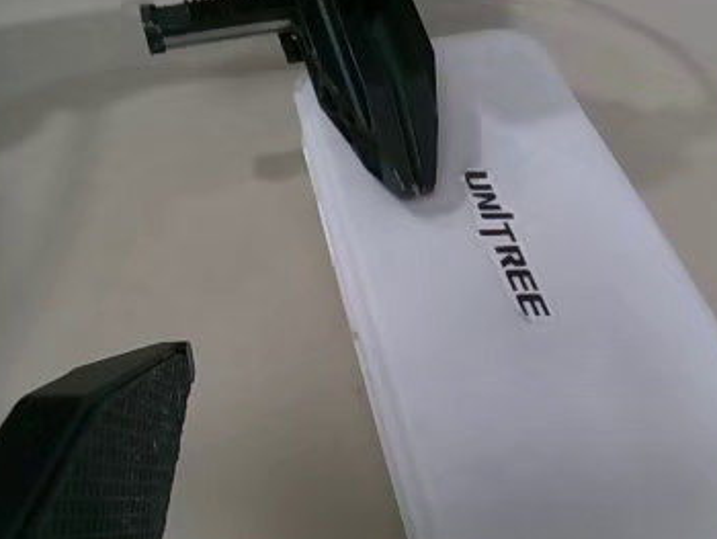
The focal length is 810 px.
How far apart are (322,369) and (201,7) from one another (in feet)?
0.406

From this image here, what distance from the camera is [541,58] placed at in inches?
11.79

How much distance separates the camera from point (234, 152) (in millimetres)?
295

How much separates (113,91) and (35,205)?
2.50 inches

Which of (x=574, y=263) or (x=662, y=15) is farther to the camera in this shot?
(x=662, y=15)

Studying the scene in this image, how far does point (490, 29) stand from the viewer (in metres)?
0.338

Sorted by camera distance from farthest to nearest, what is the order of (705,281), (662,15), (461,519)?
1. (662,15)
2. (705,281)
3. (461,519)

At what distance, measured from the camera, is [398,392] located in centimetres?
21.1

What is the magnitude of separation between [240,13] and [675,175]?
15.3 centimetres

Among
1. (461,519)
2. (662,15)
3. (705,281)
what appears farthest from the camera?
(662,15)

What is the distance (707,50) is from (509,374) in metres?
0.190

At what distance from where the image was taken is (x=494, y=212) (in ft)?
0.816

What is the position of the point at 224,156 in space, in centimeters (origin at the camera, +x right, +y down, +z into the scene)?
(-4.7, -4.0, 29.5)

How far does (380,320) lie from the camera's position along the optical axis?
0.226m

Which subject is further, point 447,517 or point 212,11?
point 212,11

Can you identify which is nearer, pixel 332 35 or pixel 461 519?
pixel 461 519

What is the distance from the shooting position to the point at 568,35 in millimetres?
332

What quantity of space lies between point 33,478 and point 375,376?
15.4 cm

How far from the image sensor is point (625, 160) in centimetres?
27.7

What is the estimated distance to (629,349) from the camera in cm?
21.5

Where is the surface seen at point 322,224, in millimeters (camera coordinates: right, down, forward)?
(-11, -14, 261)

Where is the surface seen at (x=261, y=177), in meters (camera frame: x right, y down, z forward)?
(-0.033, -0.032, 0.285)

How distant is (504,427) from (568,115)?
12.5 centimetres
